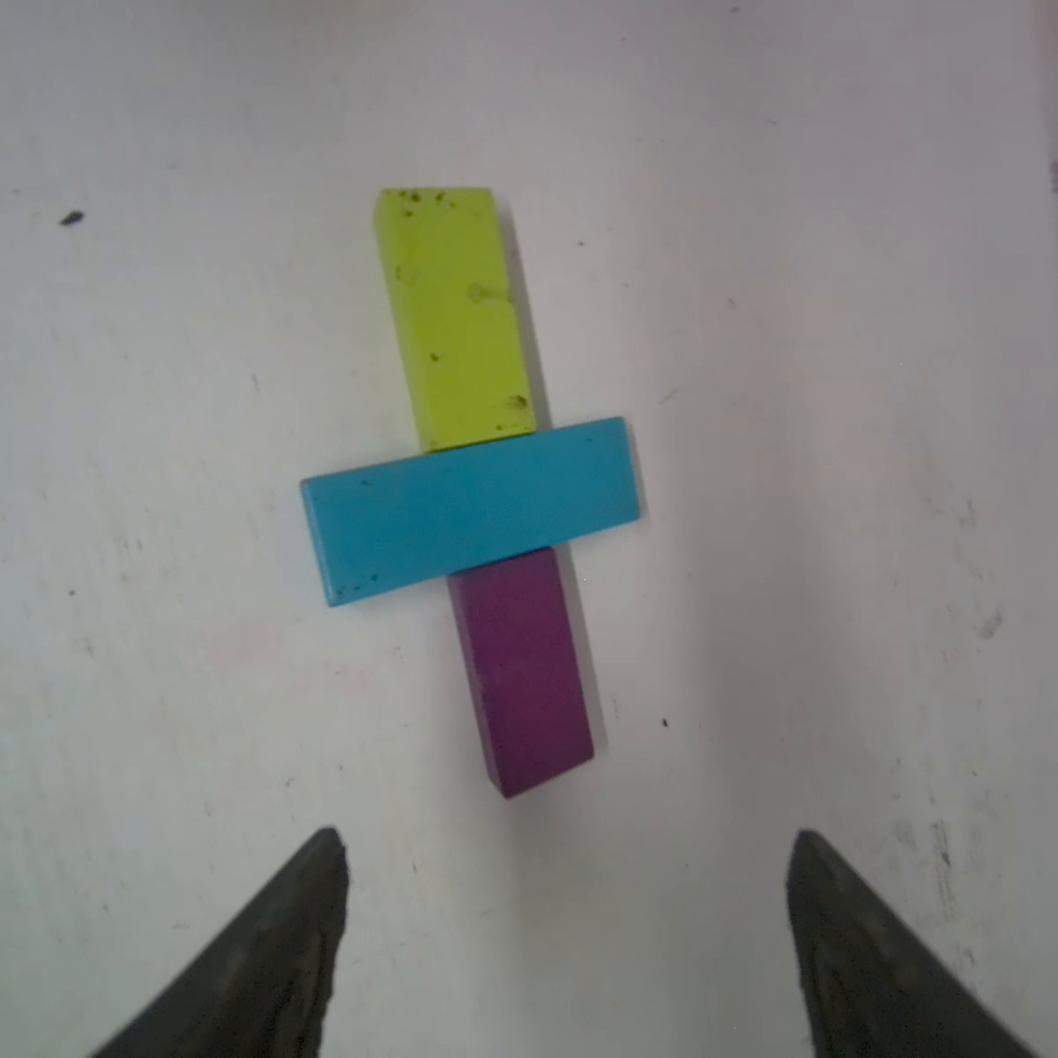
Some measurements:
Is the lime block near x=454, y=316 small enough across to fit a 0.019 m opening? Nope
What's the z-distance of the blocks near x=472, y=508 from the camera? 0.159 m
